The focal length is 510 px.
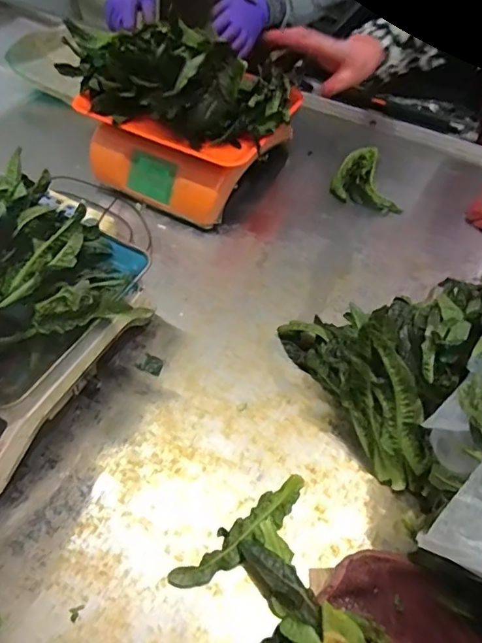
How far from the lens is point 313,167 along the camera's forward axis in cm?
95.2

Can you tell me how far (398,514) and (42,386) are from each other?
1.272 feet

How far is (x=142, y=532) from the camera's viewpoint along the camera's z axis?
51.0 cm

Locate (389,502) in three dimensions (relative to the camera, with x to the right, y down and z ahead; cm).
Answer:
(15.8, 19.2, 54.4)

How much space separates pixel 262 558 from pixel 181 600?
0.275 feet

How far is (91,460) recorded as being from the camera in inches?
21.72

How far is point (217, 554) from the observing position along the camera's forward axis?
0.497 meters

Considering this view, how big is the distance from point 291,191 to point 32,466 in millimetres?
640

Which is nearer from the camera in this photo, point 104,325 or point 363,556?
point 363,556

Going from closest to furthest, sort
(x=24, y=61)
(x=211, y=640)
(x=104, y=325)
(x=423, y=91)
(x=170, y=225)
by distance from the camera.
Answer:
1. (x=211, y=640)
2. (x=104, y=325)
3. (x=170, y=225)
4. (x=24, y=61)
5. (x=423, y=91)

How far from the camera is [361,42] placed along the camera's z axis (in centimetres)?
75.4

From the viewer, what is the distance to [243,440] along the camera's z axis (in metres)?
0.576

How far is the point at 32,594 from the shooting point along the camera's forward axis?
0.472 m

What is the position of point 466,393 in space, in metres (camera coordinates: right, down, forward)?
(0.184, 0.059, 0.417)

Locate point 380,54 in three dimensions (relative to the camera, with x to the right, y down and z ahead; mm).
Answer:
(210, -402, 770)

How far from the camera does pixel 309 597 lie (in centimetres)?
46.5

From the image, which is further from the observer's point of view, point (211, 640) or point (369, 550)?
point (369, 550)

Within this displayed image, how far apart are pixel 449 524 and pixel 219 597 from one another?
22.6 centimetres

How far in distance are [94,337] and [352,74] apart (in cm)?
53.7

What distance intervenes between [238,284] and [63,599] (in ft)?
1.395

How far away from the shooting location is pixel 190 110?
26.86 inches

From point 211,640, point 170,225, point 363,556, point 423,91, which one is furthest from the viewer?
point 423,91
